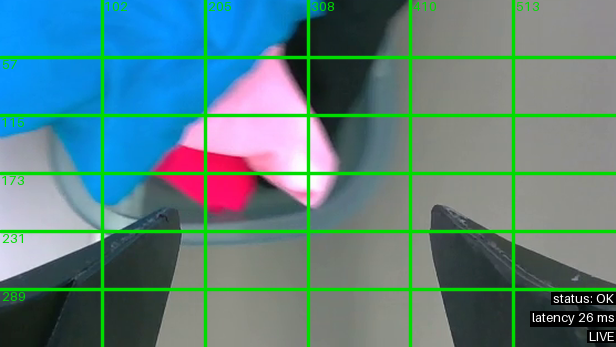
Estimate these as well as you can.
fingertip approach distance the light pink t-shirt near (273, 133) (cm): 10.9
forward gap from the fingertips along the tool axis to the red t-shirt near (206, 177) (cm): 10.6
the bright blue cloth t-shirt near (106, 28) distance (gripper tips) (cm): 17.5
